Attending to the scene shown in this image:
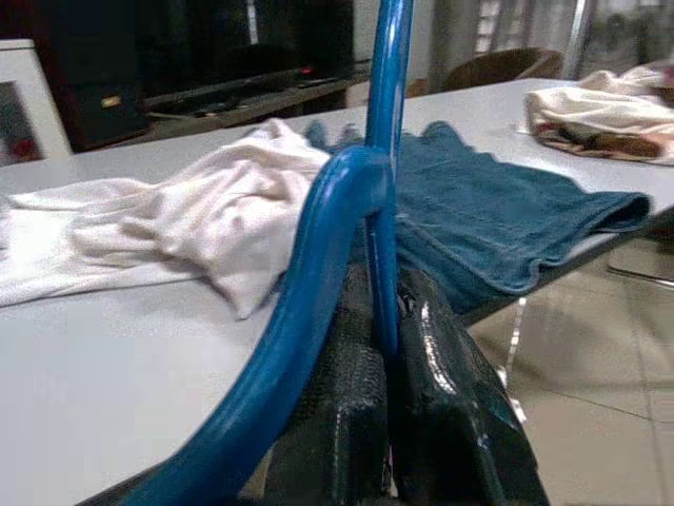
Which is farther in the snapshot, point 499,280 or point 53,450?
point 499,280

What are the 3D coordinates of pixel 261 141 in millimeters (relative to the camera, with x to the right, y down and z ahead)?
(-65, -92, 358)

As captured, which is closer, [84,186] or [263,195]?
[263,195]

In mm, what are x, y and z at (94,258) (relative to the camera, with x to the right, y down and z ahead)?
(-204, 5, 357)

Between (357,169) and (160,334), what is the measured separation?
0.260m

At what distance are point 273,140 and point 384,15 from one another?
31.5 centimetres

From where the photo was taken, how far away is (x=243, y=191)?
328mm

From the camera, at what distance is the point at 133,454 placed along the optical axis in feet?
0.674

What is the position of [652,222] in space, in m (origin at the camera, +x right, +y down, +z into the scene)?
(0.298, -0.029, 0.409)

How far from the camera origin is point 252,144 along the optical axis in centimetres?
34.7

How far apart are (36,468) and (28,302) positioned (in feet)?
0.561

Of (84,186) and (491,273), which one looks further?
(84,186)

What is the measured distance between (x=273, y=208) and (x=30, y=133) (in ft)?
3.331

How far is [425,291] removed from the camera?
0.246 feet

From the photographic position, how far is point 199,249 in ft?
1.023

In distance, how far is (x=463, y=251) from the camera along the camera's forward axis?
34.8 centimetres

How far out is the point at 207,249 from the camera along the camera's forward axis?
1.011 ft

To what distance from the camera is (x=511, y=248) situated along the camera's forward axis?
344mm

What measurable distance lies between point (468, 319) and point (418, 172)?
262 mm

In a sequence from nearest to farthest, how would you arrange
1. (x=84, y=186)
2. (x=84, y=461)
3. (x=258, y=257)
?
(x=84, y=461), (x=258, y=257), (x=84, y=186)

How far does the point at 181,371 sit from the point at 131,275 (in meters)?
0.119

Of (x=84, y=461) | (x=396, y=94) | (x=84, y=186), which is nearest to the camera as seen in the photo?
(x=396, y=94)

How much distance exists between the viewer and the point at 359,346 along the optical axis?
6.6 cm
